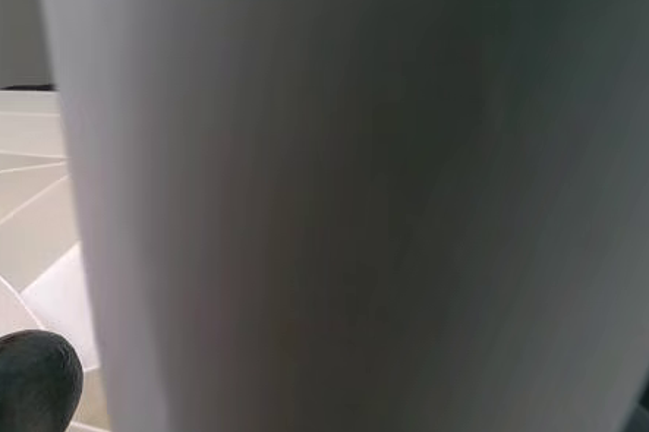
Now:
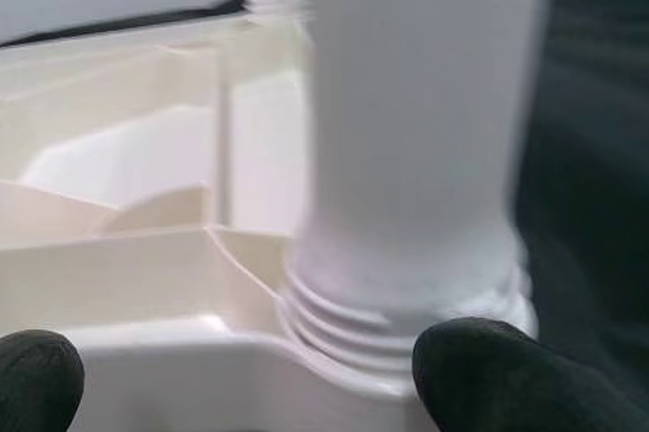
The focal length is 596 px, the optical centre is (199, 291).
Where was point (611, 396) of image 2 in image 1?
on the gripper
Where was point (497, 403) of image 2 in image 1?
on the gripper
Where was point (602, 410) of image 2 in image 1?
on the gripper
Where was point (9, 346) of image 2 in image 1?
on the gripper
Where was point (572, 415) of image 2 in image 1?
on the gripper
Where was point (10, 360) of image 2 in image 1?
on the gripper
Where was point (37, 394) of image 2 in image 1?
on the gripper
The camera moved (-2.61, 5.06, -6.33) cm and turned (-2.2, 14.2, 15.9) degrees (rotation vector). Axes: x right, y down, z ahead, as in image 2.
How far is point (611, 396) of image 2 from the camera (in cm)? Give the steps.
Same point in image 1: it moves with the camera, so can't triangulate
Depth ≈ 6.8 cm
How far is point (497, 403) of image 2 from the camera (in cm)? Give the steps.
Same point in image 1: it moves with the camera, so can't triangulate
Depth ≈ 7.8 cm
